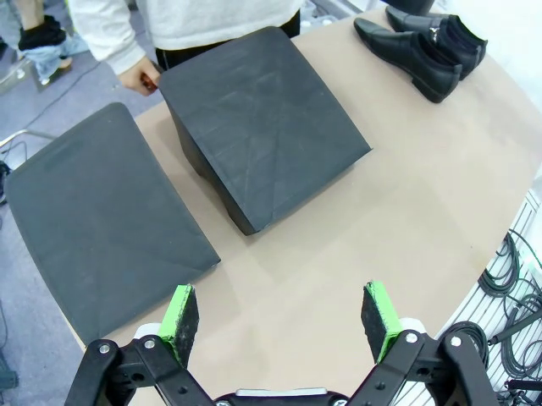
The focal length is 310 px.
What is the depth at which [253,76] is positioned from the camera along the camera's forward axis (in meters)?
0.41

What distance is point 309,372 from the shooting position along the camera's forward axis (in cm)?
37.7

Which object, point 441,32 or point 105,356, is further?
point 441,32

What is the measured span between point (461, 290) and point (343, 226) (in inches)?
9.45

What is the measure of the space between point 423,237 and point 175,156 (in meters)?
0.42

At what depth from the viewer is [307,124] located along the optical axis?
417 millimetres

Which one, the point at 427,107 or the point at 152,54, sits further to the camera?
the point at 152,54

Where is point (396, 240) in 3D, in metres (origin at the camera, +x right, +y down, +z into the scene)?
(0.199, 0.056, 0.453)

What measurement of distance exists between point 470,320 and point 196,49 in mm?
843

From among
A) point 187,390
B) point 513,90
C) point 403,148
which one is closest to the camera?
point 187,390

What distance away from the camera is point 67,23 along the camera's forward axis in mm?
1647

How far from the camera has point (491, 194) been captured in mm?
502

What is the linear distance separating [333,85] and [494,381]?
2.575 ft

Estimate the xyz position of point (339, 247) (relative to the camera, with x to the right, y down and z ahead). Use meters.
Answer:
(0.101, 0.062, 0.442)

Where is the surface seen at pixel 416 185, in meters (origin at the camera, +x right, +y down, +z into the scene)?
(0.253, -0.034, 0.490)

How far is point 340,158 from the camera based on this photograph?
0.42 metres

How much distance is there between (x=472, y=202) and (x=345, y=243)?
280mm

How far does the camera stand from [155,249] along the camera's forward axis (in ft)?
1.14

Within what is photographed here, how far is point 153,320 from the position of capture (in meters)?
0.38

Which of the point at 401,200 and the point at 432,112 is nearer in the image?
the point at 401,200

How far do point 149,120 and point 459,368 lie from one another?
53.0 centimetres

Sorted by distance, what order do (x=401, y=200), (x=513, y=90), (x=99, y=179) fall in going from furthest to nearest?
(x=513, y=90), (x=401, y=200), (x=99, y=179)

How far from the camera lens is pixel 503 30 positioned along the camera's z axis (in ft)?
3.01
